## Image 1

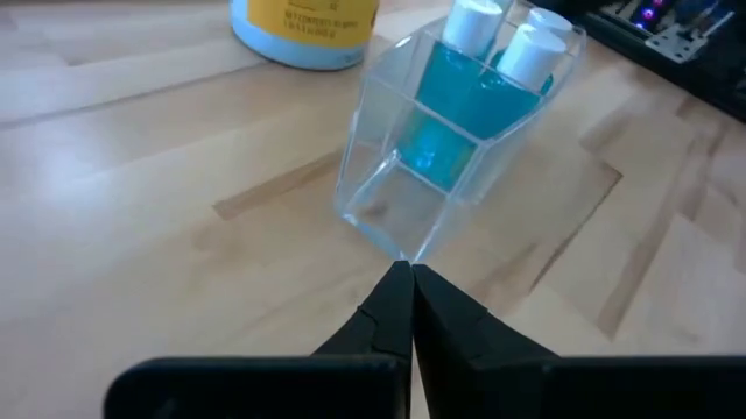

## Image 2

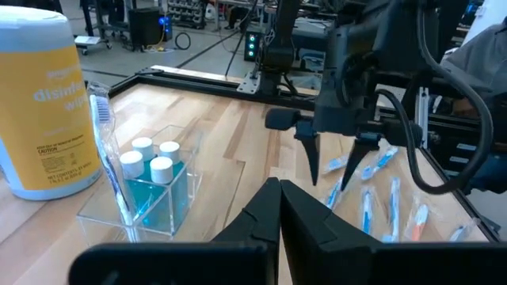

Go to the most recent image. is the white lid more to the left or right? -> left
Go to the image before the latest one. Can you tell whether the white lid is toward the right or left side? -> right
